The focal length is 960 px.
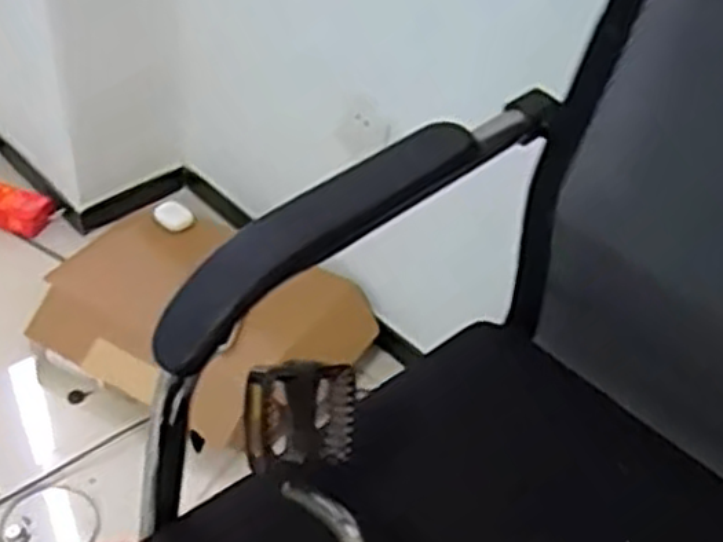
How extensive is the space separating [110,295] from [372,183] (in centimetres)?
83.0

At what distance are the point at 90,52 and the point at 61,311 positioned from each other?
1.922ft

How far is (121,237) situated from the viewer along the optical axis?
4.806ft

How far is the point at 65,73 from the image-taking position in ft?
5.634

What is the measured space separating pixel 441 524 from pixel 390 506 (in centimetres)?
4.1

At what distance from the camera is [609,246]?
2.992 ft

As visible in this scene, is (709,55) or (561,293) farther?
(561,293)

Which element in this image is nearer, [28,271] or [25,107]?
[28,271]

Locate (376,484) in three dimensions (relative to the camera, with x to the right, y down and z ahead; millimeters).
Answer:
(12, 166, 741)

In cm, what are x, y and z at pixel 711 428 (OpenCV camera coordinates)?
(31.4, 14.1, 85.9)

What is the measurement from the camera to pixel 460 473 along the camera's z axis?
742 millimetres

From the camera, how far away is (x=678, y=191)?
0.881 metres

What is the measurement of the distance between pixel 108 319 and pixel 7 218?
0.323m

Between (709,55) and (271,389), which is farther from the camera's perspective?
(709,55)

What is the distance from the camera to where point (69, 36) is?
1.693m

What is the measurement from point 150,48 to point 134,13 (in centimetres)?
7.4

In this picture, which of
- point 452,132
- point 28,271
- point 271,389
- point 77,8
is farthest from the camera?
point 77,8

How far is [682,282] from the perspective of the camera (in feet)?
2.901

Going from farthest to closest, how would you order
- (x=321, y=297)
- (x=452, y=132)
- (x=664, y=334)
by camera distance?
(x=321, y=297), (x=664, y=334), (x=452, y=132)

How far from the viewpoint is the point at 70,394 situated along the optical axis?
52.49 inches

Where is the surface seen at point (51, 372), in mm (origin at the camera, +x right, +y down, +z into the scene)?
(-443, 145, 1363)

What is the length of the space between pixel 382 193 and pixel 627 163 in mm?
349

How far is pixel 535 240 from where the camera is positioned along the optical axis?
0.810m
